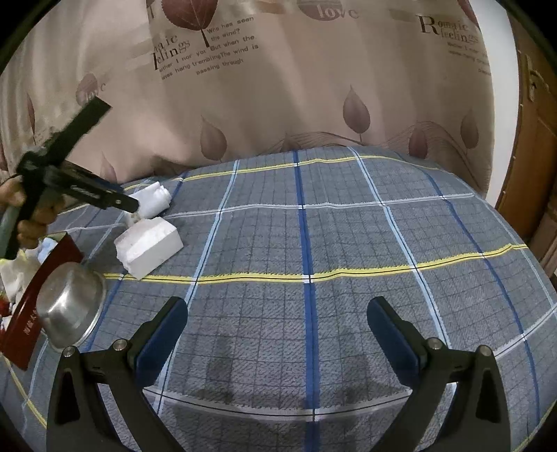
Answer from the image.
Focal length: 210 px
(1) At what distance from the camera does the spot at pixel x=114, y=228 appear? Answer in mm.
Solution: I'd estimate 279 mm.
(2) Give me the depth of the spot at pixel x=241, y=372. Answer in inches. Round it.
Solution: About 5 in from the camera.
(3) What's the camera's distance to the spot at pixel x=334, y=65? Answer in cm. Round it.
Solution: It's about 27 cm away.
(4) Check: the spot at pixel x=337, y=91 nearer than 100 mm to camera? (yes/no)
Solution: No
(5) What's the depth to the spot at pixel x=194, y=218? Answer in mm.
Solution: 266 mm from the camera.
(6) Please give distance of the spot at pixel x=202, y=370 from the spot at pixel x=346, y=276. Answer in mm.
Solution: Estimated: 136 mm.
